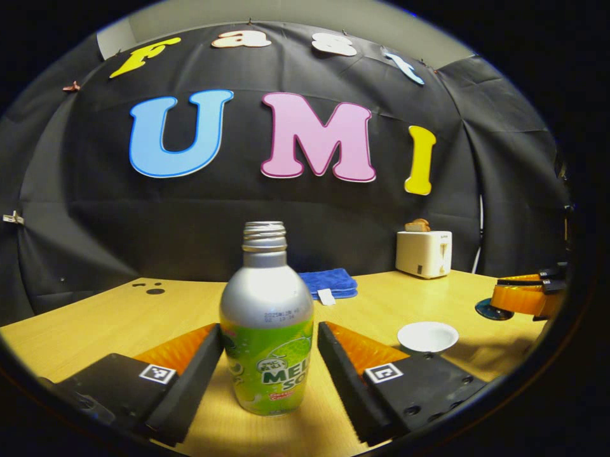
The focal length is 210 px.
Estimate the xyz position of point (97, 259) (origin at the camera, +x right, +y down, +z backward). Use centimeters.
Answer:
(-57.6, 10.0, -34.0)

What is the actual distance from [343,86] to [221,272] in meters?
0.710

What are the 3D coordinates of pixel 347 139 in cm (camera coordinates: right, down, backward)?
(12.1, -26.6, -48.7)

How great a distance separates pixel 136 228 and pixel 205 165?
0.258 m

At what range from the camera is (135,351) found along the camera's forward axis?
5.83 inches

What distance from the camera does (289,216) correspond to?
49.2 cm

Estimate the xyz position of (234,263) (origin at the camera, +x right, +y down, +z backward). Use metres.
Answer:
(-0.172, 0.098, -0.473)

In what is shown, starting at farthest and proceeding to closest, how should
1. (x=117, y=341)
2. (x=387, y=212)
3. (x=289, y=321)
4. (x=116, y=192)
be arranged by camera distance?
1. (x=387, y=212)
2. (x=116, y=192)
3. (x=117, y=341)
4. (x=289, y=321)

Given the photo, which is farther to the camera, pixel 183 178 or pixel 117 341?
pixel 183 178

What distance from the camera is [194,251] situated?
1.440ft

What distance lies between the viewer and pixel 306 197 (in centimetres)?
49.3

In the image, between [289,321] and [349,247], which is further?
[349,247]

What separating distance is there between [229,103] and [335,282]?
23.20 inches

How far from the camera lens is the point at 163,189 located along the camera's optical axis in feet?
1.265

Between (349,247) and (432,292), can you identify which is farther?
(349,247)

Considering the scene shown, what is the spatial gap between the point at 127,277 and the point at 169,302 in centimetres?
22.3

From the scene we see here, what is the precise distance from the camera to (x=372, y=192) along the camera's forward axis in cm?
55.1

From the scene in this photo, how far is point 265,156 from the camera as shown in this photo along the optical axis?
437 mm

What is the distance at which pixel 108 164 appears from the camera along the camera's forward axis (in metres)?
0.324

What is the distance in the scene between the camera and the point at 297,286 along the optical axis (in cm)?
11.2

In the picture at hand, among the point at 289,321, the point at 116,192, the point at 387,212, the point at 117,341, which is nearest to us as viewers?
the point at 289,321

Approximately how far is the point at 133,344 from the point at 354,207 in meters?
0.588

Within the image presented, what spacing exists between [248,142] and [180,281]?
0.437 m
